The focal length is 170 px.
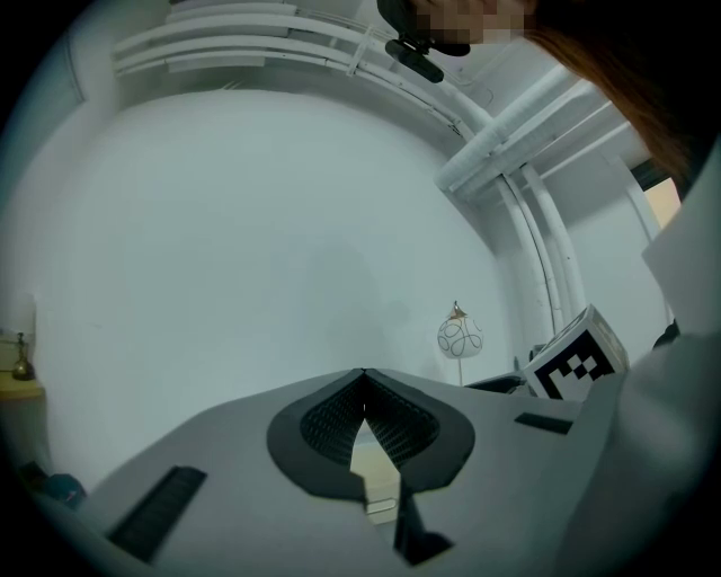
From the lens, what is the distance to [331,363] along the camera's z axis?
0.481 metres

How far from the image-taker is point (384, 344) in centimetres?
56.3

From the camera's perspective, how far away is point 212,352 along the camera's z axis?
0.358 m

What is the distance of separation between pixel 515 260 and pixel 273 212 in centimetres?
150.6

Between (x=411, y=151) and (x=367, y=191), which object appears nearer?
(x=367, y=191)

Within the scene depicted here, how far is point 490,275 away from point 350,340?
1045 millimetres

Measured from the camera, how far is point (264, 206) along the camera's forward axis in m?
0.508

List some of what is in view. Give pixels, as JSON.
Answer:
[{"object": "cream box", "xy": [377, 468]}]

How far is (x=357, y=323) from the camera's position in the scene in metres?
0.543

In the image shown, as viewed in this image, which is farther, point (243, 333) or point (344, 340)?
point (344, 340)

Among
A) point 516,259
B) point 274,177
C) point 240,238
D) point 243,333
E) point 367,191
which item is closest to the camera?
point 243,333

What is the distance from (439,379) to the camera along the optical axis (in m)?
0.617

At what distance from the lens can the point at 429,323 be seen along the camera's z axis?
66.2cm

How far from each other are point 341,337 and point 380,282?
0.240 m

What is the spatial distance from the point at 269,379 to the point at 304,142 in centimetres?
98.3

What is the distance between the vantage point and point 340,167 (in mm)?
685

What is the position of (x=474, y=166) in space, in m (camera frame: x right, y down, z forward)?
(0.732, -0.788, 0.830)

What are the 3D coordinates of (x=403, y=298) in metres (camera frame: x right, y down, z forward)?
(0.165, 0.037, 0.640)
